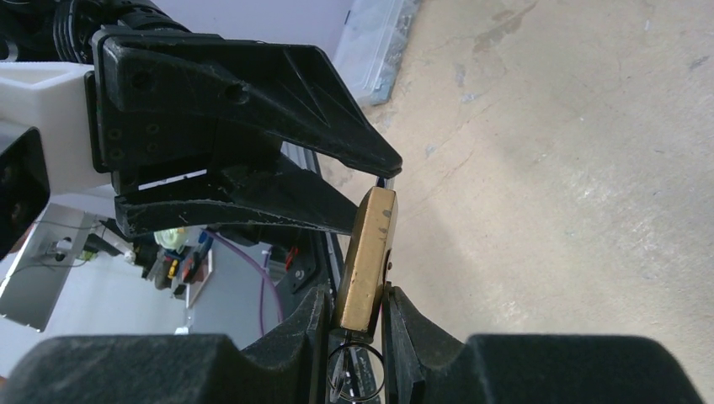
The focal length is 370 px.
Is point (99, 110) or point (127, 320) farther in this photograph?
point (127, 320)

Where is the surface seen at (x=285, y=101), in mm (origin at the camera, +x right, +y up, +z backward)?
(-36, 48, -166)

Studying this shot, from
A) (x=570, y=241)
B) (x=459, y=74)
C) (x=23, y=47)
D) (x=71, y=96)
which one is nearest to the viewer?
(x=71, y=96)

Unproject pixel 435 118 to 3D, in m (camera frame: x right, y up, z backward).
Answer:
(0.085, 0.103, -0.429)

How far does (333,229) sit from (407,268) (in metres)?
0.212

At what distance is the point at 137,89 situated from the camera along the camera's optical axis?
0.425 ft

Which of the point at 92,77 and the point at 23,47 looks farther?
the point at 23,47

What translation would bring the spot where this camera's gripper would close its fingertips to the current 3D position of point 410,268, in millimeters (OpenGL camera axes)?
(52, -30, -242)

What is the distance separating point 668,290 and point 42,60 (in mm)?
387

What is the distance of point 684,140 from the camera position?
0.758 ft

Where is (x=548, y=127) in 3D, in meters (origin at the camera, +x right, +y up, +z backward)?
(0.158, 0.067, -0.311)

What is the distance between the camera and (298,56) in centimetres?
18.0

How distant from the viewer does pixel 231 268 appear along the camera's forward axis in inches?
30.54

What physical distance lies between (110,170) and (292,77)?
0.296ft

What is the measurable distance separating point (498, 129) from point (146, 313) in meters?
3.073

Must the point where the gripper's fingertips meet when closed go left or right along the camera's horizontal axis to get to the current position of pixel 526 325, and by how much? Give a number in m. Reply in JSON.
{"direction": "right", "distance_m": 0.125}

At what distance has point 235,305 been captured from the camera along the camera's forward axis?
703 millimetres

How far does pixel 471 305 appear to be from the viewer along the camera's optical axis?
31.6 centimetres

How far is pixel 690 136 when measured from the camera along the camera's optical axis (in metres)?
0.230

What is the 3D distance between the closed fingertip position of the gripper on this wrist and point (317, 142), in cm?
6.8

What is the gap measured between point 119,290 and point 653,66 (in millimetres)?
3190

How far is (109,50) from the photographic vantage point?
0.403 ft

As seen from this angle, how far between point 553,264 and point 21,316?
144.4 centimetres

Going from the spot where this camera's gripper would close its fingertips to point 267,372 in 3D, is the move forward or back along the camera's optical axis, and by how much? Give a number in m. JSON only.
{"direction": "back", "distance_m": 0.110}

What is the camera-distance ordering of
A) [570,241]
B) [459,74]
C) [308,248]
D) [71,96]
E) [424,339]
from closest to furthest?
[424,339], [71,96], [570,241], [459,74], [308,248]

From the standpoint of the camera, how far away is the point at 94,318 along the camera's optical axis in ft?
8.303
